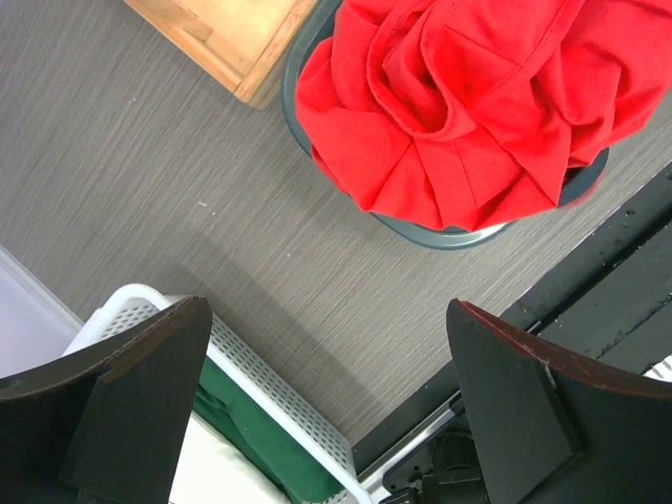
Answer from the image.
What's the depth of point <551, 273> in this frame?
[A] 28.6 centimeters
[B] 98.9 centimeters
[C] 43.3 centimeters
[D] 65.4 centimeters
C
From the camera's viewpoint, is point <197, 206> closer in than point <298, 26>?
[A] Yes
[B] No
B
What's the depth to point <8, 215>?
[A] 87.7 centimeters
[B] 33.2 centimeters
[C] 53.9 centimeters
C
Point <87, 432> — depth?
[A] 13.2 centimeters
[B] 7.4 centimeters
B
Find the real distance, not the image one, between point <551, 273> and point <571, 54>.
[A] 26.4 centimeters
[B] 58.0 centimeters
A
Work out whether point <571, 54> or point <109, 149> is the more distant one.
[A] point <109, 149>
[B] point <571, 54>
A
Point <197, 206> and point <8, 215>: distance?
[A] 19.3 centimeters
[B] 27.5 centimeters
B
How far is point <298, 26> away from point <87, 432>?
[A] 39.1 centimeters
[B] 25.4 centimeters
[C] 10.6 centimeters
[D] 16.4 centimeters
A
